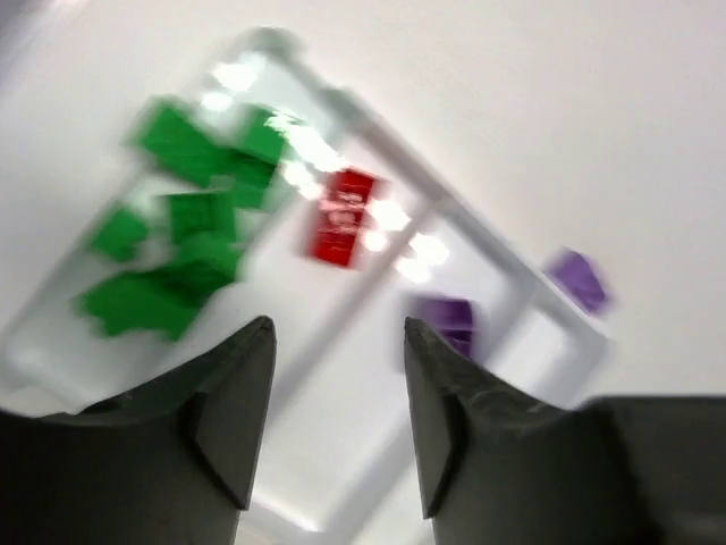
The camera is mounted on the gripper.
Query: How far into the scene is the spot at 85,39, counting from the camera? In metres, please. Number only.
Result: 0.263
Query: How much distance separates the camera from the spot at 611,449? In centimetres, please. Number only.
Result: 3.4
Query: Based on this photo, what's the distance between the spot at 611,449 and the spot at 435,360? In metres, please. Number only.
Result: 0.068
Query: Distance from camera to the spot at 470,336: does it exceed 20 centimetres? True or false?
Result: True
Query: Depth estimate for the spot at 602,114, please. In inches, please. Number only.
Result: 13.8
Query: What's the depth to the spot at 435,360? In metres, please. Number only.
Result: 0.102
